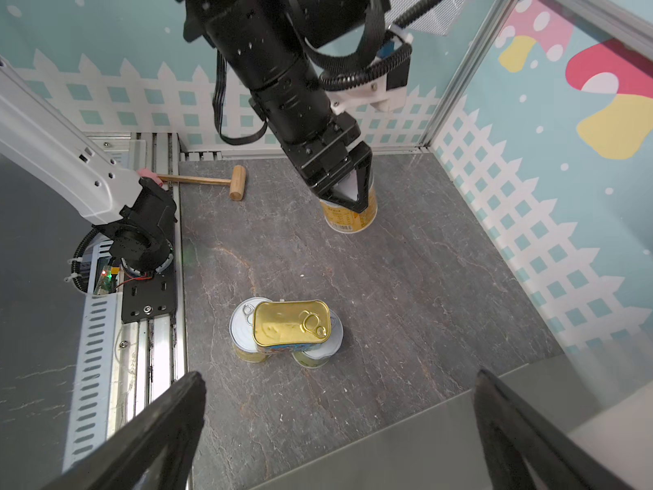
**Question:** Operator question: is the chicken soup can seen at (316, 356) to the gripper's left in this view? True or false?
**Answer:** true

**Question:** Which direction and how far sideways to align the fingertips with the gold tin seen at (292, 325) in inches? No need to be exact. Tell me briefly.
**Answer:** Approximately 2 inches to the left.

**Question:** Along the gripper's pointing direction, how far is the fingertip plane from the gold tin seen at (292, 325) in inches? No need to be exact. Tell me briefly.
**Answer:** Around 8 inches to go.

**Question:** How much further along its pointing direction must the tool tip go to reach the level of the chicken soup can seen at (316, 356) in inches? No need to be exact. Tell me briefly.
**Answer:** It's 9 inches.

